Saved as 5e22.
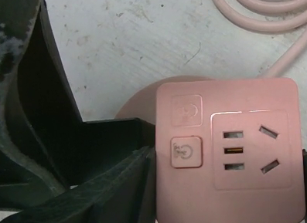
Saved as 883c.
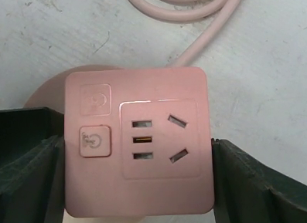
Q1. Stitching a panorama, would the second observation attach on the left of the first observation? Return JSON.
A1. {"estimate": "no"}

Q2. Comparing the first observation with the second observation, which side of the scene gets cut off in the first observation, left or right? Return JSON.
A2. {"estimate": "right"}

